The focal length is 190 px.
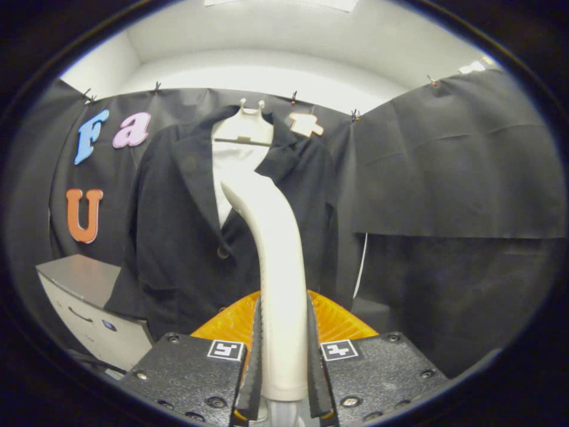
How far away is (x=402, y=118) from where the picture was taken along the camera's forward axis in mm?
602

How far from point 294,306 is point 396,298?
32.94 inches

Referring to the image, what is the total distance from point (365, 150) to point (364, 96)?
672 millimetres

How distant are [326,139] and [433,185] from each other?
2.129 ft

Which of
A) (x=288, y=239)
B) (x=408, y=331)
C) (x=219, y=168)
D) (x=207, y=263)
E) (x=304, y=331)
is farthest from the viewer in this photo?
(x=408, y=331)

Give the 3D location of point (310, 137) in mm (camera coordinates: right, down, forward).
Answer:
(62, -205, 416)

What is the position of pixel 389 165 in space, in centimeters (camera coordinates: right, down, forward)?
(44.6, -23.4, 70.0)

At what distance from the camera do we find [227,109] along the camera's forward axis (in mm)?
364

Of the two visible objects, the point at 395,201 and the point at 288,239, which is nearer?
the point at 288,239

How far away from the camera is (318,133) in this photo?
0.930m

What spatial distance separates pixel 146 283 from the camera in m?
0.241

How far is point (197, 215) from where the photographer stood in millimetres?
283

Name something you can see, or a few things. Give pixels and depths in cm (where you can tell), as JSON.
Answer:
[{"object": "dark jacket", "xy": [182, 237], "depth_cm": 27.6}, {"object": "pale hanger", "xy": [249, 127]}, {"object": "white cord", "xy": [361, 267]}, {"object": "garment steamer", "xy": [276, 248], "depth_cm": 12.2}, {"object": "grey-white cabinet", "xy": [86, 302]}]

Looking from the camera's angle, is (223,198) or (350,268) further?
(350,268)

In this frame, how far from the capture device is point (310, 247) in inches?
13.85

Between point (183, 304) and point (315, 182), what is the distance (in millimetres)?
360

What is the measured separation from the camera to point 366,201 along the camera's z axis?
0.838 metres

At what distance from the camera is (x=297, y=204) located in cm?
35.1
